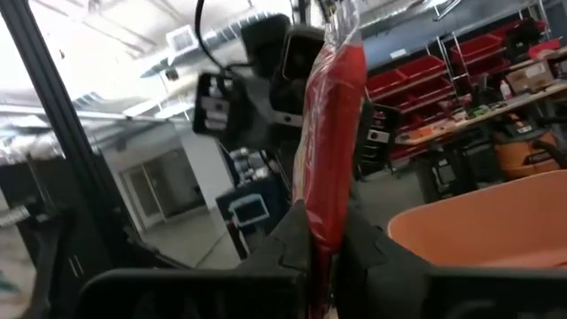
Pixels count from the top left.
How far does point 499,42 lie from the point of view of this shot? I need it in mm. around 3330 mm
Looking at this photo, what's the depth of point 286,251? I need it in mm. around 65 mm
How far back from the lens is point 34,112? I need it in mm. around 3243 mm
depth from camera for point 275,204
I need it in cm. around 250.1 cm
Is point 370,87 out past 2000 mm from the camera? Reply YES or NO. YES
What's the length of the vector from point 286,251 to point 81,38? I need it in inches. around 164.0 in
